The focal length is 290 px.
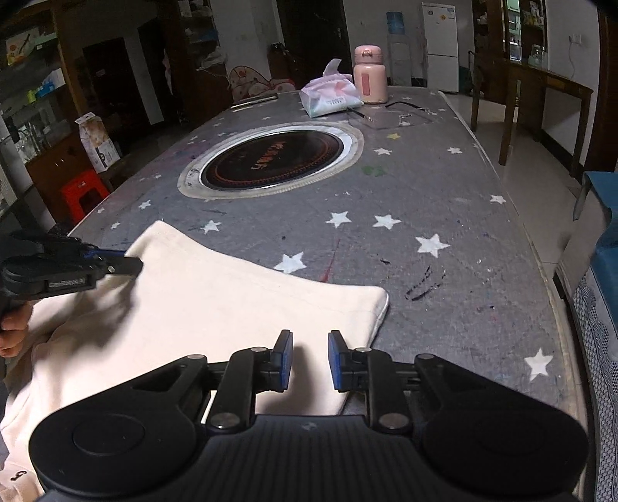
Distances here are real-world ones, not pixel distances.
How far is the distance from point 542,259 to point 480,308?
4.209ft

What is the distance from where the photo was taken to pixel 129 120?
3470 mm

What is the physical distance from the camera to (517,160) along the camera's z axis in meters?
1.703

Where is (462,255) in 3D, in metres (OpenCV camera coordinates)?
(0.133, -0.010, 0.222)

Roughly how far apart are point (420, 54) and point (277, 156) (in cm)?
442.6

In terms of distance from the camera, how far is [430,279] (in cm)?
21.0

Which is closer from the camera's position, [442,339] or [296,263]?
[442,339]

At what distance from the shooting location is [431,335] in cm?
17.7

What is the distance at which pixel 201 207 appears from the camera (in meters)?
0.350

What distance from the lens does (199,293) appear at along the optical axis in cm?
22.7

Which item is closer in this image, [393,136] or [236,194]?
[236,194]

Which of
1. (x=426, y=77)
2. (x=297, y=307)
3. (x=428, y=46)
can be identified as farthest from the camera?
(x=426, y=77)

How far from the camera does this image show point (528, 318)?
16.6cm

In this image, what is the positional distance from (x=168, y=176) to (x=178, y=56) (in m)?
3.628

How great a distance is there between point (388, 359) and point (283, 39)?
197.64 inches

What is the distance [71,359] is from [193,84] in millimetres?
3903

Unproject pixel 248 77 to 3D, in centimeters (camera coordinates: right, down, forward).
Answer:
(-86.2, -270.7, 337.6)

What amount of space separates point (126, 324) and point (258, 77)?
422.4 cm

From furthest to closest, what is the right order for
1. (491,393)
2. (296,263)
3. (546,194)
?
(546,194) → (296,263) → (491,393)

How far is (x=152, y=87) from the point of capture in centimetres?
345.5

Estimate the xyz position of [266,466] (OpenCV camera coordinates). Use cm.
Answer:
(-0.8, 3.6, 4.3)

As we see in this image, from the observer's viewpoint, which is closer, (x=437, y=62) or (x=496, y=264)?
(x=496, y=264)

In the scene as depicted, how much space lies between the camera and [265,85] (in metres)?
3.266
